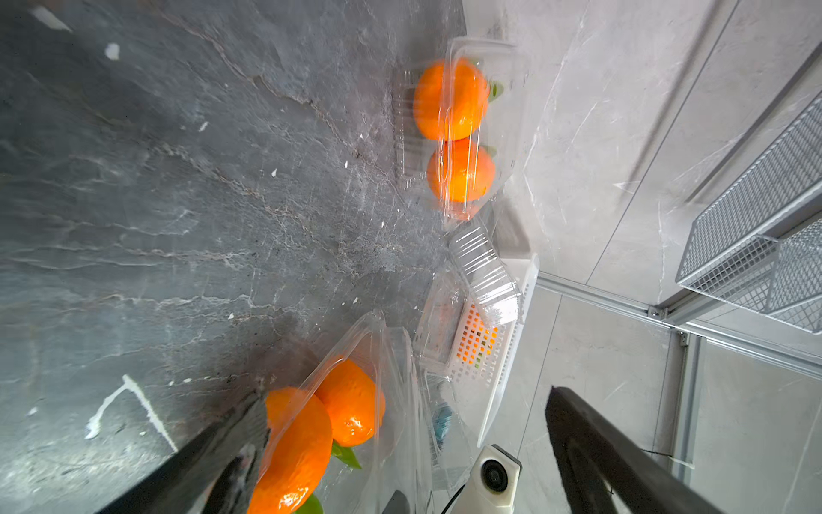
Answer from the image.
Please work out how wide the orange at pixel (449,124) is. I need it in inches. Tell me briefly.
The width of the orange at pixel (449,124) is 2.4 inches.
